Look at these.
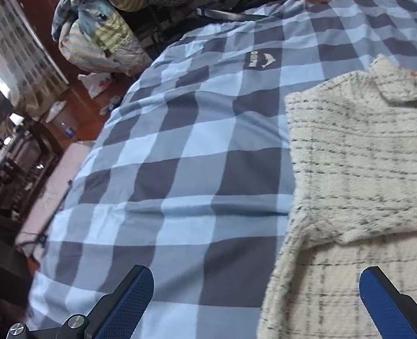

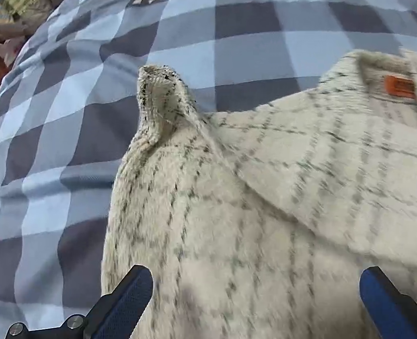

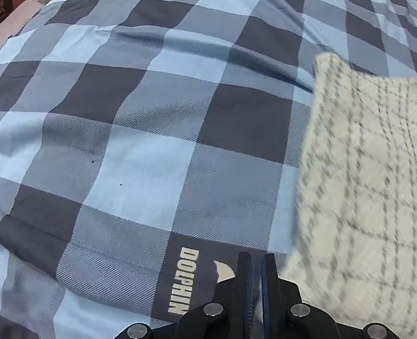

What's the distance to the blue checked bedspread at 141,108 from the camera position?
21.9 cm
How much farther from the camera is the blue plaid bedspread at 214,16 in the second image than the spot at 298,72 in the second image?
6.5 cm
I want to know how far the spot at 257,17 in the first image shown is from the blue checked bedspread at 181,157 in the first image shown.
55.3 cm
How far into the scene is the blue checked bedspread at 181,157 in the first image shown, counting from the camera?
38.2 cm
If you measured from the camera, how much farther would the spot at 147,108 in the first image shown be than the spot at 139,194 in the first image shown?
15.5 cm
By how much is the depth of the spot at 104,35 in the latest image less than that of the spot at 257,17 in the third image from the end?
39.6 cm
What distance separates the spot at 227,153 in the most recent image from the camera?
20.9 cm
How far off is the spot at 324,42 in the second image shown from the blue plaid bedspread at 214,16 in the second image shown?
14.6 cm
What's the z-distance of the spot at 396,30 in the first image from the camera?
39.2 cm
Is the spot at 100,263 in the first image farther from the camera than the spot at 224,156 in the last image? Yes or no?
yes
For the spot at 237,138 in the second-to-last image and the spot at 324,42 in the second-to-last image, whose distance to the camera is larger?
the spot at 324,42 in the second-to-last image
